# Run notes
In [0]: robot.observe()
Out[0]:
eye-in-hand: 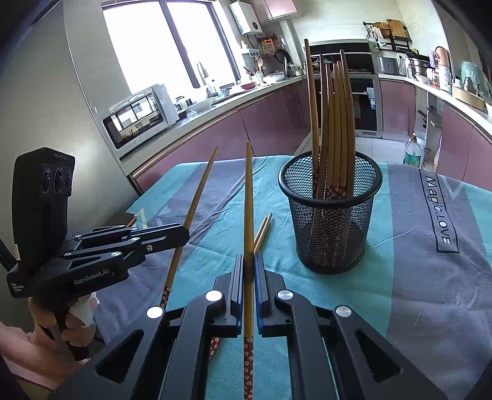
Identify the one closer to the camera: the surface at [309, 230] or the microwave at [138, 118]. Going with the surface at [309, 230].
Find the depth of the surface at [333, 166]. 16.1 centimetres.
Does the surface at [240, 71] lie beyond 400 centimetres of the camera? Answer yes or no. No.
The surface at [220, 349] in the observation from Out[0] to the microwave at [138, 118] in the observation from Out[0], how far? ~92.6 centimetres
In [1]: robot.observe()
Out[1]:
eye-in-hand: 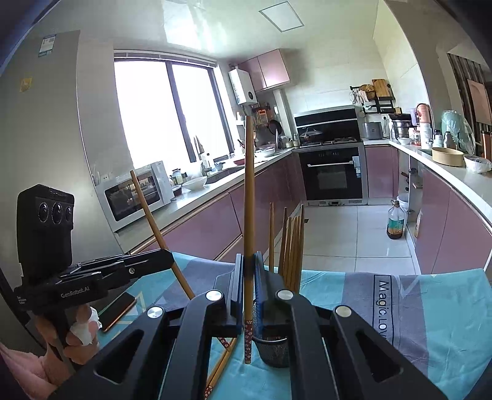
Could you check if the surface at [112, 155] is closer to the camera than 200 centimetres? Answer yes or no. Yes.
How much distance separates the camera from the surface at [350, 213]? About 196.5 centimetres.
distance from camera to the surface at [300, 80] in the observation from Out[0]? Its depth is about 172.6 centimetres.
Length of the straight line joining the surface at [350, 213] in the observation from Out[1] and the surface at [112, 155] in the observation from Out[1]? roughly 234.7 centimetres
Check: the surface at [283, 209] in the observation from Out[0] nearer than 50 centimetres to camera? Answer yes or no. Yes.
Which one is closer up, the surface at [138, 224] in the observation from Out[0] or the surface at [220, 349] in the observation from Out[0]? The surface at [220, 349] in the observation from Out[0] is the nearer one.
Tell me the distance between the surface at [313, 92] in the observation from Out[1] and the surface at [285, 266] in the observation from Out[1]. It's about 278.6 centimetres.
